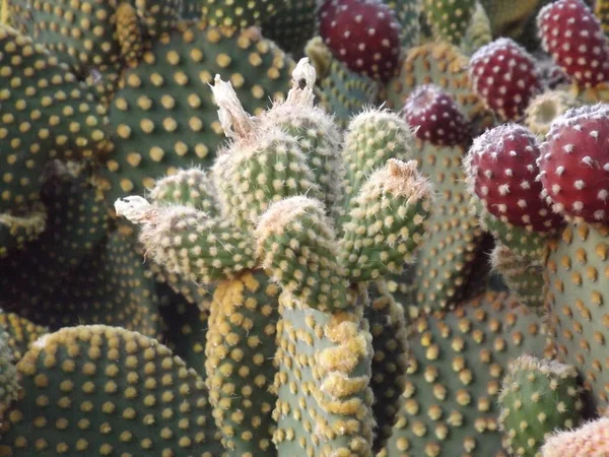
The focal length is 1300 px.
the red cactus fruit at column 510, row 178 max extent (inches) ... 1.3
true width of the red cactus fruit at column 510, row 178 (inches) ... 0.9
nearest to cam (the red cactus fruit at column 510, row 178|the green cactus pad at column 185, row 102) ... red cactus fruit
